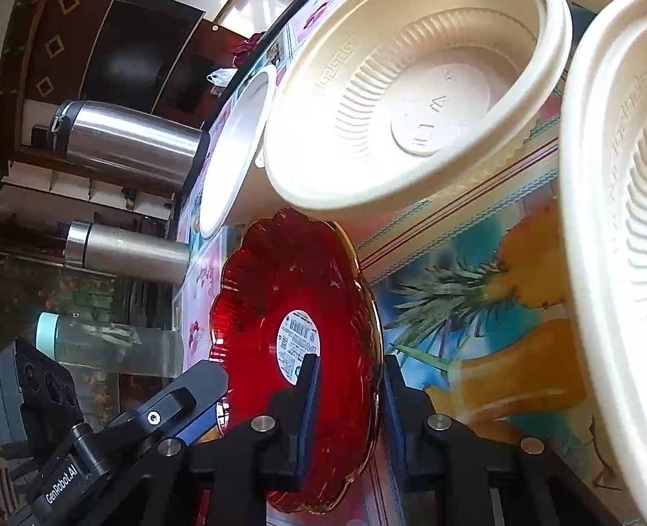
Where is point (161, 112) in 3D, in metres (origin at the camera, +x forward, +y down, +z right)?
(2.105, -1.246, -1.341)

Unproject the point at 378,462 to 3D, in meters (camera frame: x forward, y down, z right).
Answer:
(0.116, 0.087, 0.023)

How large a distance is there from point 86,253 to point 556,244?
46.4cm

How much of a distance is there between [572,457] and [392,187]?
10.0 cm

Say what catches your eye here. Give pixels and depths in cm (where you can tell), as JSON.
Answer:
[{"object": "big steel thermos", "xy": [128, 144], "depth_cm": 42.4}, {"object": "steel flask", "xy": [128, 251], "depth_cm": 36.6}, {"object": "clear bottle", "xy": [105, 345]}]

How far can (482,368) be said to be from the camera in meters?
0.09

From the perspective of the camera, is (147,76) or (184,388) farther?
(147,76)

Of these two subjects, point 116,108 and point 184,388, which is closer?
point 184,388

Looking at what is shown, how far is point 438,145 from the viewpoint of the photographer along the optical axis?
0.12m

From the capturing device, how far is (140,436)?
8.8 centimetres

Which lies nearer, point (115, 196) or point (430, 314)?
point (430, 314)

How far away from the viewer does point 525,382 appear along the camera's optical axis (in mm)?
80

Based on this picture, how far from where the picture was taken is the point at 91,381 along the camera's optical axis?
2.20 meters

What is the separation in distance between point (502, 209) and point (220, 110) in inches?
21.47

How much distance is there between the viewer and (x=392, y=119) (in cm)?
15.0

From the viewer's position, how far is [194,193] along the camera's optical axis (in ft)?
1.58

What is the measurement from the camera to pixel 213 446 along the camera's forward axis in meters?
0.07

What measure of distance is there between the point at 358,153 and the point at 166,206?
326.4 cm
